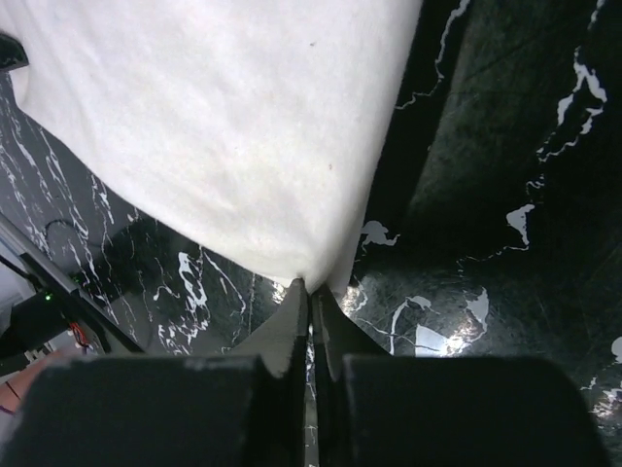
0.26 metres: is point x=216, y=60 farther than that from the camera?
(1) No
(2) Yes
-> (1)
Where along the depth axis is point x=599, y=309, counting from the camera?
(1) 0.067 metres
(2) 0.099 metres
-> (2)
What depth does the camera see point x=314, y=245 at?
(1) 0.034 metres
(2) 0.132 metres
(3) 0.067 metres
-> (2)
Distance from camera to point x=190, y=333 minus distance to point x=314, y=151: what is it?
(1) 0.381 metres
(2) 0.175 metres
(3) 0.259 metres
-> (2)
Quick one: depth of point x=368, y=367?
(1) 0.052 metres
(2) 0.033 metres
-> (2)
Estimate the camera's range to point x=10, y=219.
(1) 0.503 metres
(2) 0.287 metres
-> (1)
how far between point x=10, y=219 and point x=314, y=245
(1) 0.267 metres
(2) 0.552 metres
-> (2)
I want to know how far point x=190, y=333 is from point x=368, y=367.
(1) 0.088 metres
(2) 0.284 metres
(3) 0.158 metres
-> (2)
